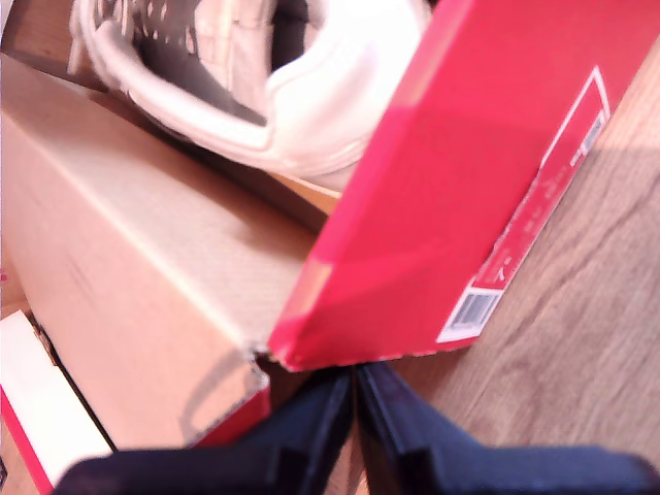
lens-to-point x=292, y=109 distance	0.13 meters
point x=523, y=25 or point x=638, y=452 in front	point x=523, y=25
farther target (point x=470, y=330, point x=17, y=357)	point x=17, y=357
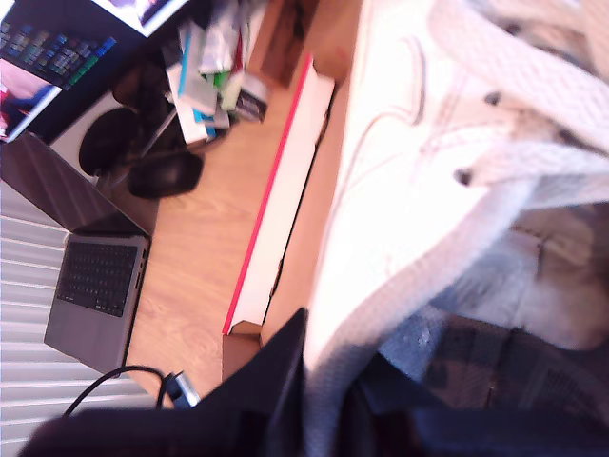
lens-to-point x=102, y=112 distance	0.86 meters
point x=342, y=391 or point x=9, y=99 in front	point x=342, y=391
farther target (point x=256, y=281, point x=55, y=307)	point x=55, y=307
